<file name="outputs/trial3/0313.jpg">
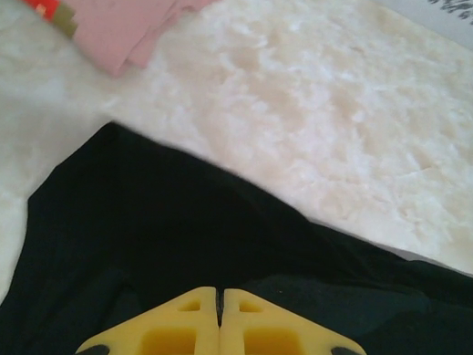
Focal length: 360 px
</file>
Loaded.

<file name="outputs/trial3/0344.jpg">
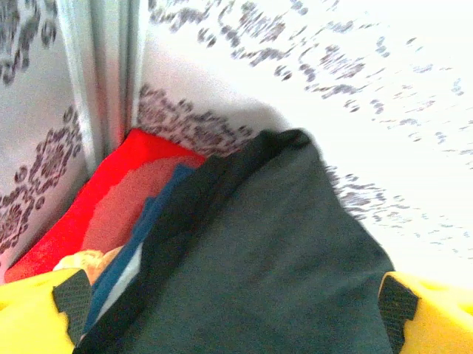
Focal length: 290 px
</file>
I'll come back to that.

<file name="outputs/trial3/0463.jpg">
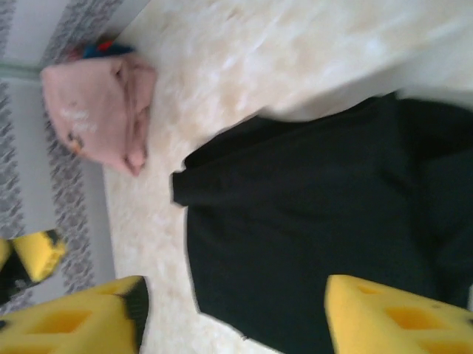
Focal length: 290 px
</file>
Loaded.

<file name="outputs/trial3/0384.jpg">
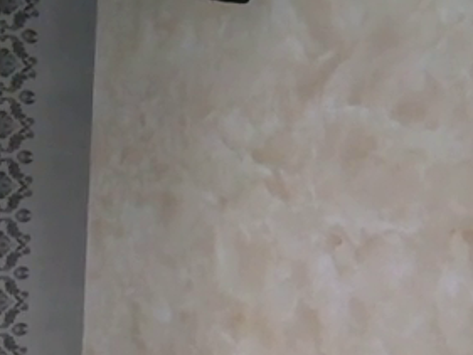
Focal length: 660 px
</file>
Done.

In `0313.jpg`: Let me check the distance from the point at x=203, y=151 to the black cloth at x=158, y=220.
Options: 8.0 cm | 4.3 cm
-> 8.0 cm
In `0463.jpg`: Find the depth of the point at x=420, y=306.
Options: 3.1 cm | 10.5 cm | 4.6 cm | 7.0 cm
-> 7.0 cm
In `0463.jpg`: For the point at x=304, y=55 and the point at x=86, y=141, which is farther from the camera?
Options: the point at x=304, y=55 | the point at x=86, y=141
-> the point at x=86, y=141
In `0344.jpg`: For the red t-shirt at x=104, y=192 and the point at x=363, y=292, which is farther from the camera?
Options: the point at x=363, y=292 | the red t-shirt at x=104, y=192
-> the red t-shirt at x=104, y=192
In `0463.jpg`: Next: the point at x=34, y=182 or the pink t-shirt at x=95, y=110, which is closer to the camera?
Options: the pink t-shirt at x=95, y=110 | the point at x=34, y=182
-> the pink t-shirt at x=95, y=110
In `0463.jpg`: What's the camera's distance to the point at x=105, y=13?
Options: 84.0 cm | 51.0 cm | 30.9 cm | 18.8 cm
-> 51.0 cm
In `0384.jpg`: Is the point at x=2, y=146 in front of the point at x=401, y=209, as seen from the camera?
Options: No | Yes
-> No
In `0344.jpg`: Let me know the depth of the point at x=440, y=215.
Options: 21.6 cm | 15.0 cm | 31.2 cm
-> 31.2 cm
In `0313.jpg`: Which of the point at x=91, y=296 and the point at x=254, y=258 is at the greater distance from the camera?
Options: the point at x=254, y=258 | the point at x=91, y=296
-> the point at x=254, y=258
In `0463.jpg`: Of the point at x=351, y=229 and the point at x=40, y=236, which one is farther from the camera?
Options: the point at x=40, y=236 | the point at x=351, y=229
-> the point at x=40, y=236
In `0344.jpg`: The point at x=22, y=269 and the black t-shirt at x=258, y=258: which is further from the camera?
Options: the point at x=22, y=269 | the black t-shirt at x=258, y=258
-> the point at x=22, y=269
